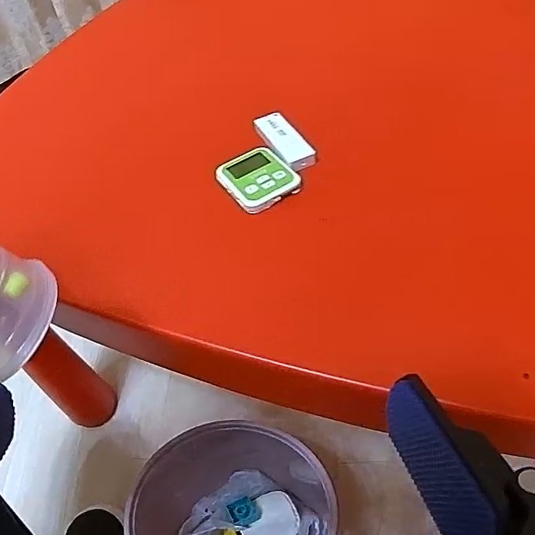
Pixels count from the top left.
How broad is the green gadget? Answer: 3.9 centimetres
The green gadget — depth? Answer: 28.7 centimetres
